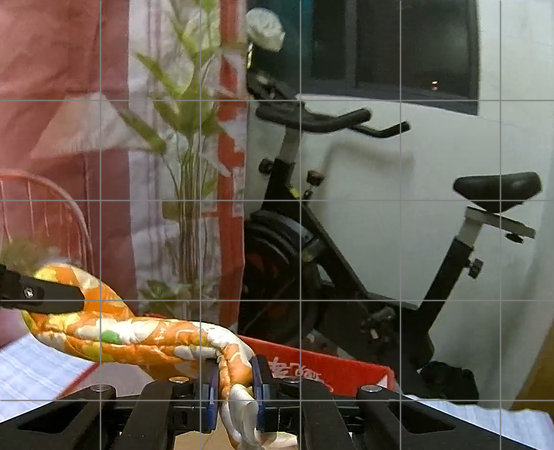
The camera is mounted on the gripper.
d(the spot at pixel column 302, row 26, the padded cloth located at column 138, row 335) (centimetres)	163.5
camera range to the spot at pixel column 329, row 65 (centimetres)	140.8
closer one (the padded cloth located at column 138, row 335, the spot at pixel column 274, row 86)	padded cloth located at column 138, row 335
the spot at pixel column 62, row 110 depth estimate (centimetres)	57.1
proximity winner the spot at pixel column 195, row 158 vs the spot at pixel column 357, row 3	spot at pixel column 195, row 158
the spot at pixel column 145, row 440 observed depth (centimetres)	5.7
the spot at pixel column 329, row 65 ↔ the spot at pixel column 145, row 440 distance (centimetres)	155.3
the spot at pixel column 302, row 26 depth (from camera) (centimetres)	145.4
